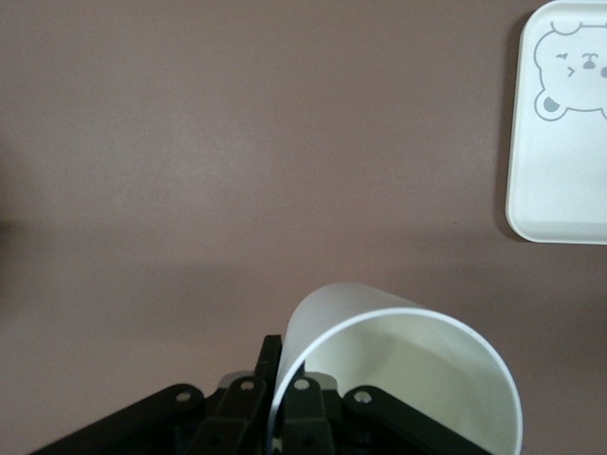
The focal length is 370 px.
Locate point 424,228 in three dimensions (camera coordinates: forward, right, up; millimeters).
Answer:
(365, 117, 3)

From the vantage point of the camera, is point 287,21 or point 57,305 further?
point 57,305

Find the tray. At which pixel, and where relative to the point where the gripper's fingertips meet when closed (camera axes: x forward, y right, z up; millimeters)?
(559, 143), offset (186, 253, 147)

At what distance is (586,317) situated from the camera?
367mm

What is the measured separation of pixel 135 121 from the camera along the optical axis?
0.364 meters

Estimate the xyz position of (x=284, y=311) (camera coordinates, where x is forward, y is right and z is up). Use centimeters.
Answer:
(37.7, -2.3, -8.2)

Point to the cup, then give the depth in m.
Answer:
(416, 378), 0.184 m

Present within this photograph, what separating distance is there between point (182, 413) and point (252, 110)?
307mm

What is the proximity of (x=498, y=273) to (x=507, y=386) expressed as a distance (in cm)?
26.5

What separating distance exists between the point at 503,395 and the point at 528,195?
28.1 cm

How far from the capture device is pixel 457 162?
0.358 metres

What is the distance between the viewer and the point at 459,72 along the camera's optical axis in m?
0.350

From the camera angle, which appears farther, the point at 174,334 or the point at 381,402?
the point at 174,334

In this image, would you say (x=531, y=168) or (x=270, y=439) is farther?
(x=531, y=168)

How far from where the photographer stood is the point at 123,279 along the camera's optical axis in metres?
0.380

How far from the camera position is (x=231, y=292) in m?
0.377

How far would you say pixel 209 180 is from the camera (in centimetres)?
36.7

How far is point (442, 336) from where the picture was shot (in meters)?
0.172

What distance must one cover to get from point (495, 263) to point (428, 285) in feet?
0.230
